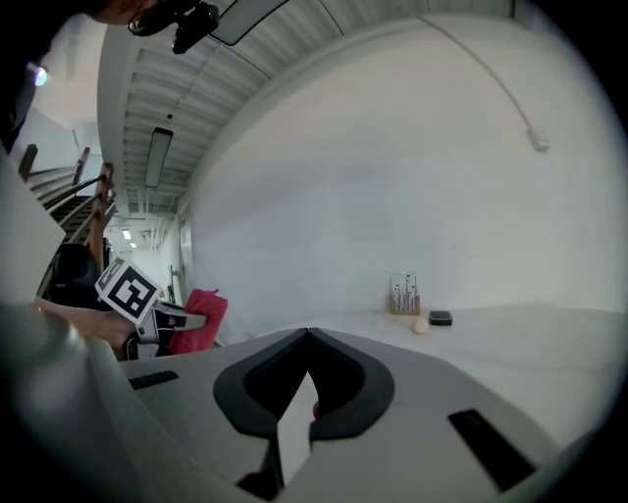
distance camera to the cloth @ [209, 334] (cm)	24.1
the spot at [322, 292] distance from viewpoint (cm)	61.2
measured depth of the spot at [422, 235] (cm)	41.7
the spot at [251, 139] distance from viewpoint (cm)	83.4
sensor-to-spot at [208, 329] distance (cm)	24.0
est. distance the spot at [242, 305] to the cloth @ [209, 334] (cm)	76.1
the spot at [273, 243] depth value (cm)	74.4
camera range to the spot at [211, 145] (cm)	125.2
